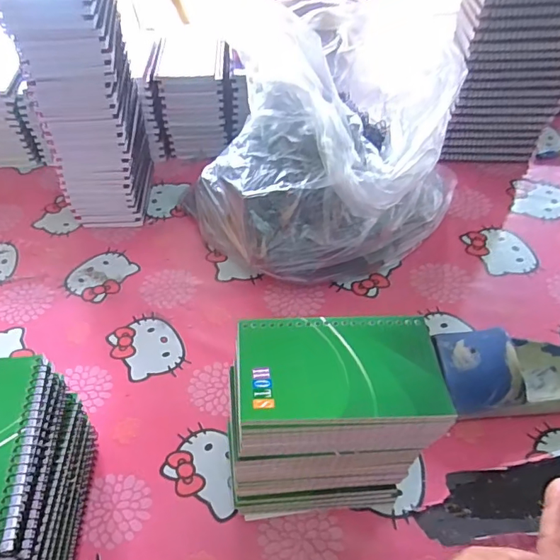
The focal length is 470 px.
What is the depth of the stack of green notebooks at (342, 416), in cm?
36.9
